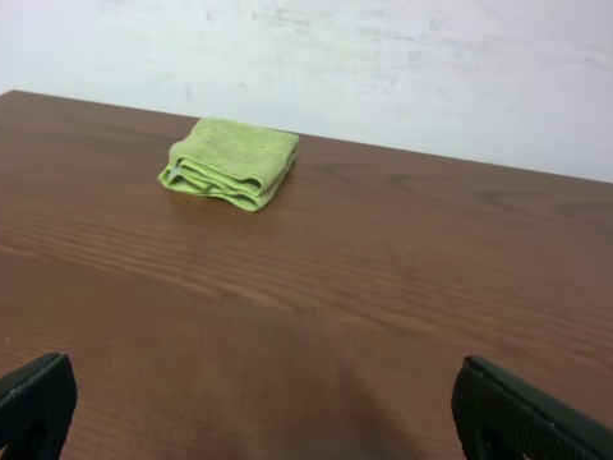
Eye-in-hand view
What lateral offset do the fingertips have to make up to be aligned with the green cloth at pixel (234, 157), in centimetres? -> 3.1 left
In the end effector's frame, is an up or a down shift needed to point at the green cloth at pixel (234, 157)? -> down
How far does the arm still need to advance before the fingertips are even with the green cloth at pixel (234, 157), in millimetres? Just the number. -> 386
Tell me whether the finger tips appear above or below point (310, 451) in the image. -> above
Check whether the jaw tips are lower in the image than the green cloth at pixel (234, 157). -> yes
